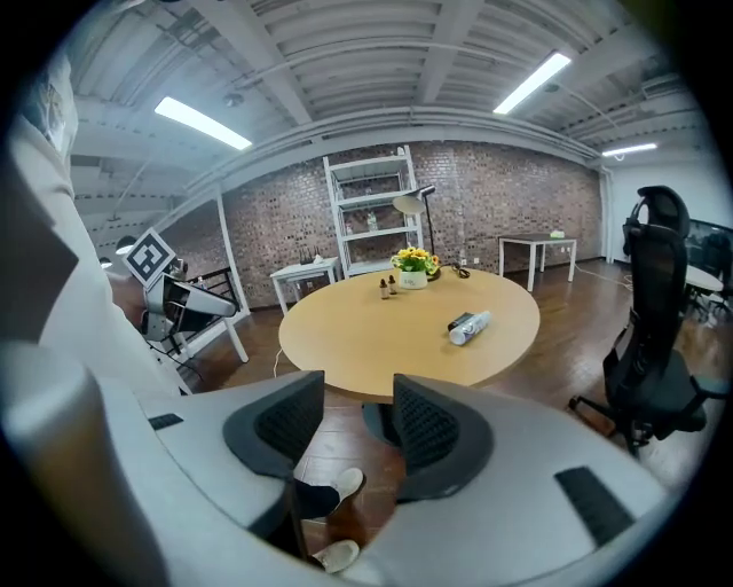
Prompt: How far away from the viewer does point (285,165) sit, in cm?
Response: 232.4 cm

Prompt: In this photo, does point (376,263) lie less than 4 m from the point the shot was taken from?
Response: Yes

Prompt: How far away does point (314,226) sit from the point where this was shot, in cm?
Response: 262.0 cm

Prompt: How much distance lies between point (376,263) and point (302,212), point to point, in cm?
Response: 144.9 cm

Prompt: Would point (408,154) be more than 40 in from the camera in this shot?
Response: Yes

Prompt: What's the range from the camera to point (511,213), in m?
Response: 2.305 m

